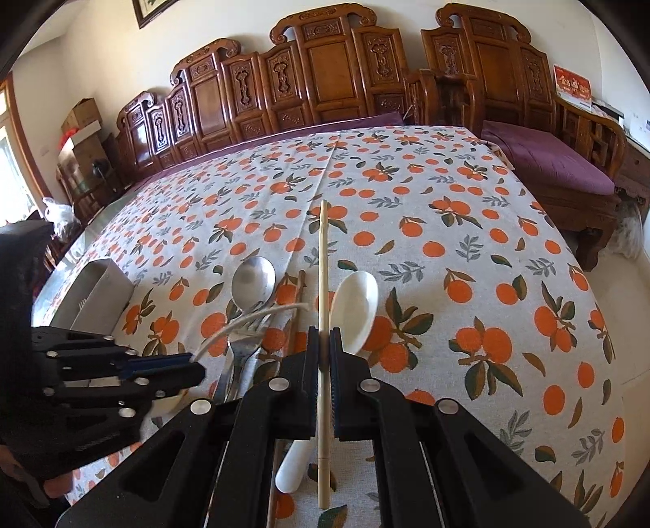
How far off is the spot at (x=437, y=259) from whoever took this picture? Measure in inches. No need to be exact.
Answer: That's 8 inches.
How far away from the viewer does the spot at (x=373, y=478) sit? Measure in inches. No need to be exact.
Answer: Roughly 4 inches.
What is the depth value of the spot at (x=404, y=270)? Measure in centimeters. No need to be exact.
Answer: I'd estimate 20 centimeters.
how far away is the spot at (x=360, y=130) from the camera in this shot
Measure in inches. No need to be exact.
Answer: I'd say 19 inches.
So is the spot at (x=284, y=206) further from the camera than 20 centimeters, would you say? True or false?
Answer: True.
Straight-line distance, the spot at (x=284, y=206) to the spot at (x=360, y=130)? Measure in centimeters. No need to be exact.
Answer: About 32 centimeters.
